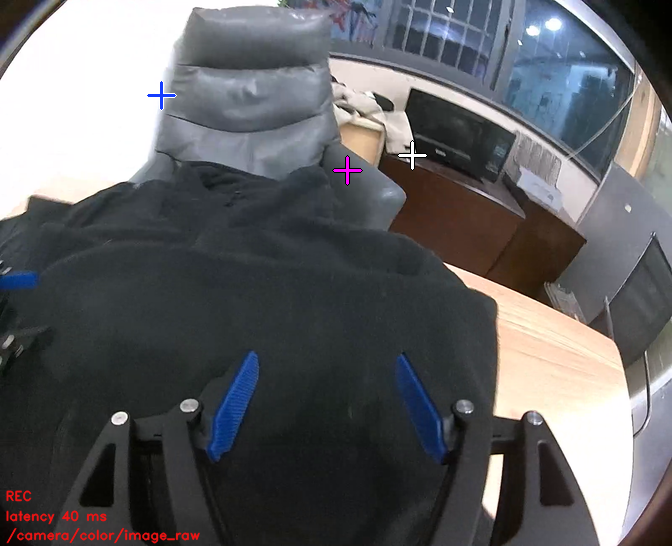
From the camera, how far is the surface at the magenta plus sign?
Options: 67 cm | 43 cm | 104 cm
67 cm
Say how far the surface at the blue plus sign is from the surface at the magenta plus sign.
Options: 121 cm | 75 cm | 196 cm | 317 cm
75 cm
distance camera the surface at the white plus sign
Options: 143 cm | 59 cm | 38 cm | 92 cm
92 cm
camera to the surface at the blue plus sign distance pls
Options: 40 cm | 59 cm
59 cm
